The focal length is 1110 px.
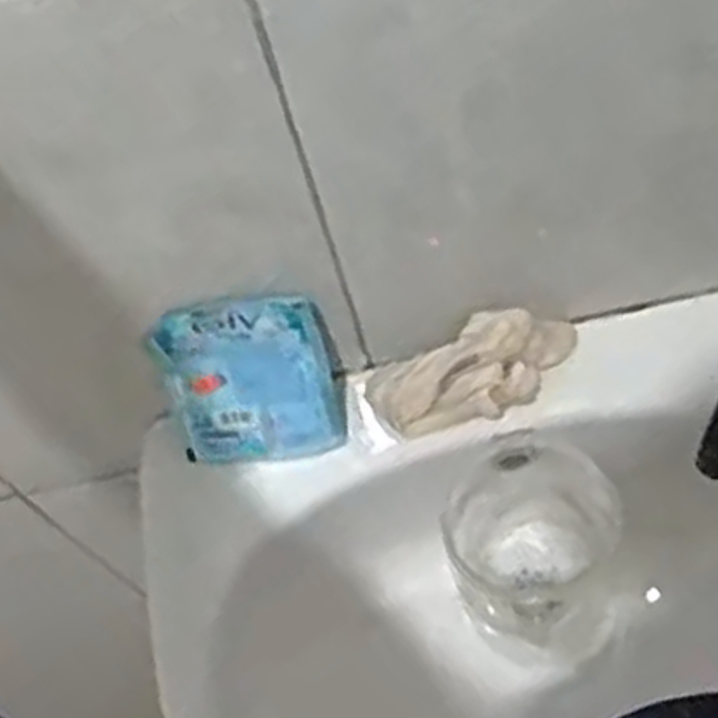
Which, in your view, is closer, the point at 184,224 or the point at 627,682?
the point at 184,224

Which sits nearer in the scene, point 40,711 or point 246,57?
point 246,57

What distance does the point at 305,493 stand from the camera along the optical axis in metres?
0.670

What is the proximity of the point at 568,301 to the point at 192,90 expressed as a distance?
286mm

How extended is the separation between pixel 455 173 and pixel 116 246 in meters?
0.166

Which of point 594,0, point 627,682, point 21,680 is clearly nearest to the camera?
point 594,0

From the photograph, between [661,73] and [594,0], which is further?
[661,73]

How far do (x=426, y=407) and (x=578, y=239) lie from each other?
0.421 ft

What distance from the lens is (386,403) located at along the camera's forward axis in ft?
2.097

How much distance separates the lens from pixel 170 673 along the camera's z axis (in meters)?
0.608

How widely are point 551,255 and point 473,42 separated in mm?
192

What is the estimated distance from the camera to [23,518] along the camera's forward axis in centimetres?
78.5

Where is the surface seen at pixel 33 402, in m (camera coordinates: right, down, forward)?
(-0.186, 0.025, 0.661)

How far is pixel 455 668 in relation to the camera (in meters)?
0.684

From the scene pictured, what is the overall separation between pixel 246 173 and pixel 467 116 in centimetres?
10.4

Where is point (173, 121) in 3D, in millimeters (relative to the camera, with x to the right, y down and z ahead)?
(-76, -99, 474)

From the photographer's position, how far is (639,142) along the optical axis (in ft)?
1.747

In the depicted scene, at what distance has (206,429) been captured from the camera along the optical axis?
0.656 m

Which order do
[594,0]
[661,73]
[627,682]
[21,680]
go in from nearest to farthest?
[594,0] → [661,73] → [627,682] → [21,680]

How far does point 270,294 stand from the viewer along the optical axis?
58.7 cm

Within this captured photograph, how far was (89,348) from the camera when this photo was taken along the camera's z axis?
62.0cm

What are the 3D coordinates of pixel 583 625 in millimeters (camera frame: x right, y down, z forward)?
(142, 168, 686)

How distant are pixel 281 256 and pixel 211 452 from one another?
0.151 meters
